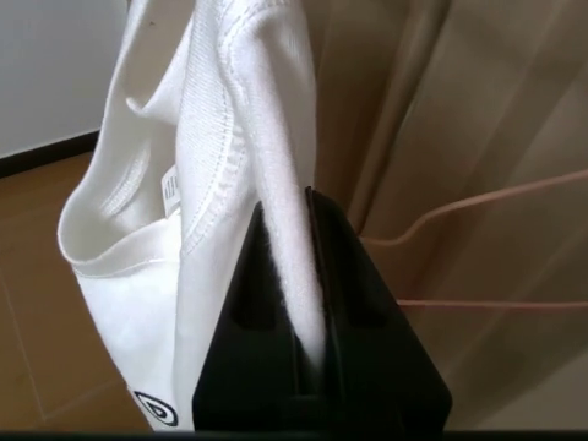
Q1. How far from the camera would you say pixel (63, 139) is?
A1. Its depth is about 1599 mm.

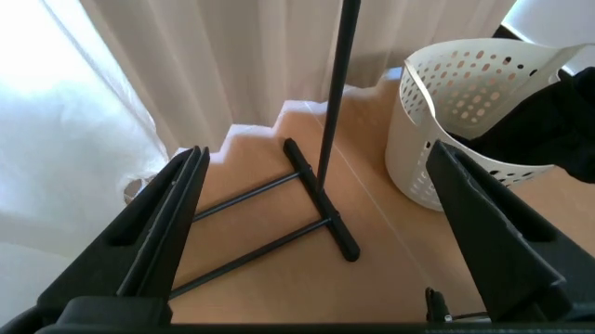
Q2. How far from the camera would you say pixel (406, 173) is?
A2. Its depth is about 803 mm.

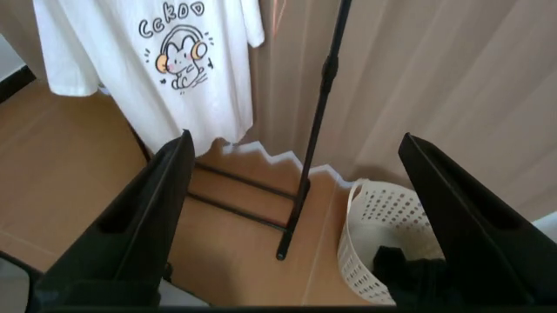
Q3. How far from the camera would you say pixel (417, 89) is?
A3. Its depth is about 908 mm.

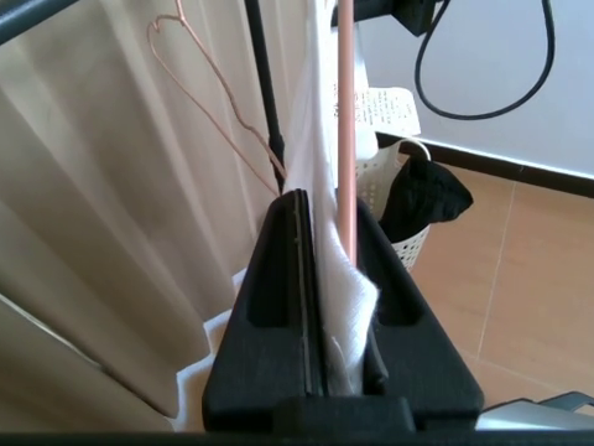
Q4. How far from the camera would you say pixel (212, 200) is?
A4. Its depth is about 1194 mm.

